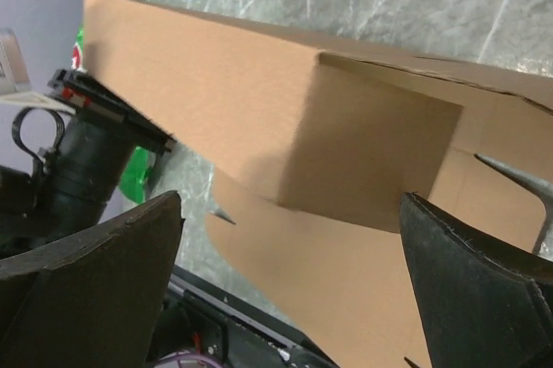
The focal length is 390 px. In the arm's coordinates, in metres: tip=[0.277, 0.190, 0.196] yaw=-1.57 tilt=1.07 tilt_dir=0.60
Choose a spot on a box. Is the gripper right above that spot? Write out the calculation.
Box: at (318, 126)
Spot straight below the gripper: (482, 168)
Error right in the picture ≈ 0.017 m (as if seen from straight overhead; perspective puts the point's pixel left of the landing spot)
Error up in the picture ≈ 0.029 m
Picture right, in the arm's axes = (cos(yaw), sin(yaw)) = (cos(-1.57), sin(-1.57)) = (0.001, -1.000)
Picture up, in the arm's axes = (-sin(yaw), cos(yaw)) = (1.000, 0.001)
Move = error right × picture right + error up × picture up = 0.017 × (0.001, -1.000) + 0.029 × (1.000, 0.001) = (0.029, -0.017) m
New position = tip + move = (0.277, 0.190) + (0.029, -0.017) = (0.306, 0.173) m
Length of the move = √(0.029² + (-0.017)²) = 0.034 m
Lined up (within 0.02 m)? 0.034 ≥ 0.02, so no
